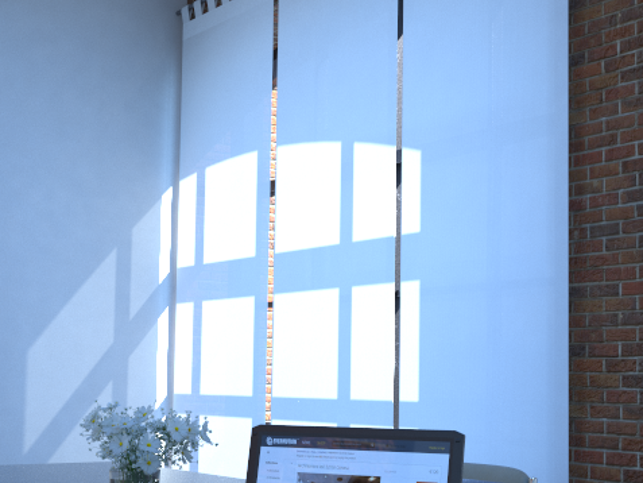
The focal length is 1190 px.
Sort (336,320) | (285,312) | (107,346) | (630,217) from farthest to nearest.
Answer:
(107,346) → (285,312) → (336,320) → (630,217)

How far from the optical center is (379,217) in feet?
21.1

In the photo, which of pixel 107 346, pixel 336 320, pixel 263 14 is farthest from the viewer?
pixel 107 346

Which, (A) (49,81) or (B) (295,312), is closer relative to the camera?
(B) (295,312)

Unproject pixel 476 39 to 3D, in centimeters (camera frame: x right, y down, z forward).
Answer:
(77, -99, 589)

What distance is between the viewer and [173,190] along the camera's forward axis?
8523mm

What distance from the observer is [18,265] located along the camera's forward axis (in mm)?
7843

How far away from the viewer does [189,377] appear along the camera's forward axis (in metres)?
8.09

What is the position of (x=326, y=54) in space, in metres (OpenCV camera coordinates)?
(0.03, -1.08, 7.00)

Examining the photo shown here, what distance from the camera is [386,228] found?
20.9 feet

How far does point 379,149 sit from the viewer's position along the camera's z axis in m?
6.49

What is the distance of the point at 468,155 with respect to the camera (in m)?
5.87

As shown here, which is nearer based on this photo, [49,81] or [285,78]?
[285,78]

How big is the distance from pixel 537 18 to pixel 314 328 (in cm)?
229

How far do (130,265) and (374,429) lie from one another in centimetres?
652

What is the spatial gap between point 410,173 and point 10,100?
305cm

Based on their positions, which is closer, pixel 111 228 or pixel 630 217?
pixel 630 217

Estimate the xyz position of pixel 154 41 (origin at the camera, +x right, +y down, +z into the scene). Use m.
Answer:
(-1.17, -1.41, 8.54)

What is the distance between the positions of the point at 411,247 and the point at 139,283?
2742 mm

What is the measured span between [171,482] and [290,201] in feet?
10.7

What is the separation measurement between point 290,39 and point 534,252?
102 inches

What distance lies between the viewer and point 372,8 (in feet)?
21.8

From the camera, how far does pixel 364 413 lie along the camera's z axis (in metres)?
6.41
